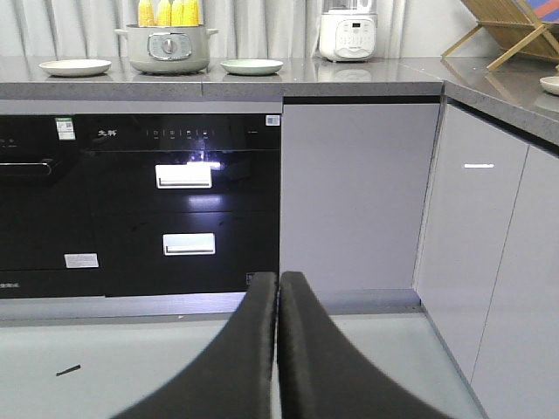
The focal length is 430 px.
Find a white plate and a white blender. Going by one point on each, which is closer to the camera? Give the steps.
White plate: pixel (51, 65), depth ≈ 131.4 cm
White blender: pixel (348, 22), depth ≈ 151.3 cm
Comparison: 131.4 < 151.3
Closer to the camera: white plate
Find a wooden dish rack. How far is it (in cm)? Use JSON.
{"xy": [511, 21], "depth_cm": 142.4}
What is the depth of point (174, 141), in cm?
126.7
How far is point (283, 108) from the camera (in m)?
1.241
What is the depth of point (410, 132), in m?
1.287
